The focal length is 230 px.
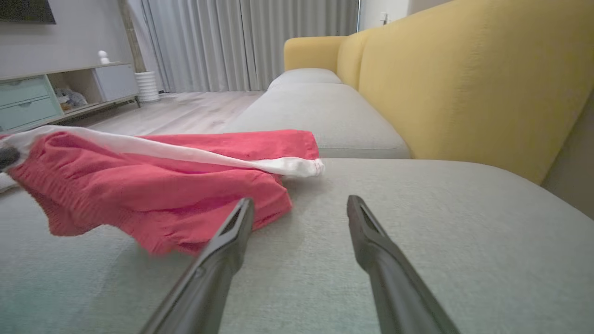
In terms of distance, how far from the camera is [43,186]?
143 millimetres

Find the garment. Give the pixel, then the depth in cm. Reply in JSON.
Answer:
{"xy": [153, 180], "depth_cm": 15.9}

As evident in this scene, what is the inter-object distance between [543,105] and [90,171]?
2.414ft

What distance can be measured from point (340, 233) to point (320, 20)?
3580 mm

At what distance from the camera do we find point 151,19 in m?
3.064

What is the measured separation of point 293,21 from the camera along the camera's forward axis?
3.031 m

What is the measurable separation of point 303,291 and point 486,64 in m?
0.547

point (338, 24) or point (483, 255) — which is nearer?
point (483, 255)

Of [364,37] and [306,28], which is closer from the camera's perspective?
[364,37]

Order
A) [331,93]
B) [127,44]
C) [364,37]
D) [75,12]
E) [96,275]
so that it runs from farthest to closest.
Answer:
[127,44]
[75,12]
[364,37]
[331,93]
[96,275]

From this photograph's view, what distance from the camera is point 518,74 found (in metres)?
0.428

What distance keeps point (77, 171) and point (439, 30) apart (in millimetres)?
721

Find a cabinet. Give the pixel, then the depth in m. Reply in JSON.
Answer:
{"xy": [50, 93], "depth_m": 1.670}

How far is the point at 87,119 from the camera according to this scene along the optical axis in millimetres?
2279

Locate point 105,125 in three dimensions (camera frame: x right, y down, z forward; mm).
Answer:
(-1738, -541, 2022)

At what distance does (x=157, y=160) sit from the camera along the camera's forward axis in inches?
7.11

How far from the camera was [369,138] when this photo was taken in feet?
1.985

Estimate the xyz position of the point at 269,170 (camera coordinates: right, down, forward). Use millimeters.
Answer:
(-31, -17, 259)

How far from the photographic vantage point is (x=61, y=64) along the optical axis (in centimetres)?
202.8
